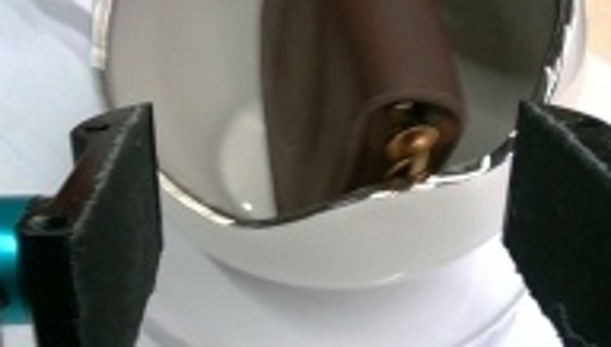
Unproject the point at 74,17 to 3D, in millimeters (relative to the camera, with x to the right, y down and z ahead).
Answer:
(-99, -66, 293)

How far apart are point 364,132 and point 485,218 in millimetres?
35

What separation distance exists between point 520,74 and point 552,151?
9.1 centimetres

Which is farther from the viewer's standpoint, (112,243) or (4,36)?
(4,36)

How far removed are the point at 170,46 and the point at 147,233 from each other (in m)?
0.124

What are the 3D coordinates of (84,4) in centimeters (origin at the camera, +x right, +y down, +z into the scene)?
(-9.3, -7.1, 28.8)

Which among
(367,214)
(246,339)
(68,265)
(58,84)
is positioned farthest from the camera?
(58,84)

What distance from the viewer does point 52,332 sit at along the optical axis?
0.078m

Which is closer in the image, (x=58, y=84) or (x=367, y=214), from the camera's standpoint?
(x=367, y=214)

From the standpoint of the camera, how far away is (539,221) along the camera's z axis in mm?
98

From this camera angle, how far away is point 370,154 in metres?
0.171

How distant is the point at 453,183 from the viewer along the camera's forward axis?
0.148 m

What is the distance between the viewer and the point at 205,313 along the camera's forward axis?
0.209 m

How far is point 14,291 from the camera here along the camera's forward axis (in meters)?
0.081

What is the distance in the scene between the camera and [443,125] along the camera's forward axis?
0.168 meters

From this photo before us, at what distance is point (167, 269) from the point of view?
0.217 metres

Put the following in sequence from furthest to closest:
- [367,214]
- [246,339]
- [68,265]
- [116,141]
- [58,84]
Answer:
1. [58,84]
2. [246,339]
3. [367,214]
4. [116,141]
5. [68,265]

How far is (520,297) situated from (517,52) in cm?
8.2

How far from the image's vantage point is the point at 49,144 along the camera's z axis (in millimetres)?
259

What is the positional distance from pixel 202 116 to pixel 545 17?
0.111 meters

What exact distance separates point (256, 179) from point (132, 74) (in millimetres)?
57

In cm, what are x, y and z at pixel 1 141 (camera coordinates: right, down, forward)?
(-11.6, -1.2, 25.9)

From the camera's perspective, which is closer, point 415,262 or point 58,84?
point 415,262
